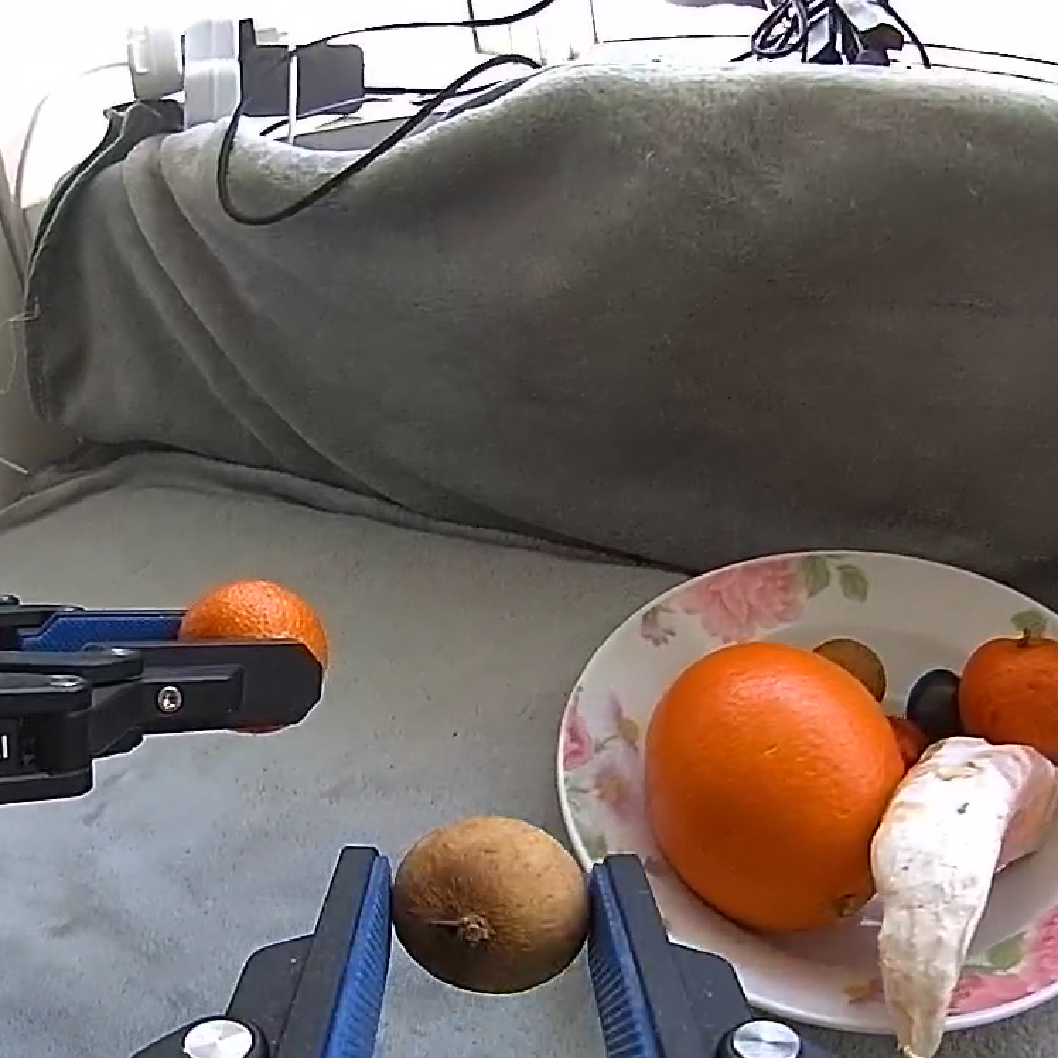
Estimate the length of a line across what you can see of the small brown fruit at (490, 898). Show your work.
Actual size ≈ 2.4 cm
Edges: (490, 816), (490, 995)
Apparent size = 995 − 816 = 179 px
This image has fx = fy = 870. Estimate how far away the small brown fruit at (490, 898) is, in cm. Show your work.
Distance = focal length × actual size / apparent size = 870 × 2.4 / 179 = 11.7 cm
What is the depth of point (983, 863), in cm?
14.5
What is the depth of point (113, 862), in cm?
26.7
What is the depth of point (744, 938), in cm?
19.5
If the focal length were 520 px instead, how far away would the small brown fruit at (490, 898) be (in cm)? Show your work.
Distance = focal length × actual size / apparent size = 520 × 2.4 / 179 = 7.0 cm
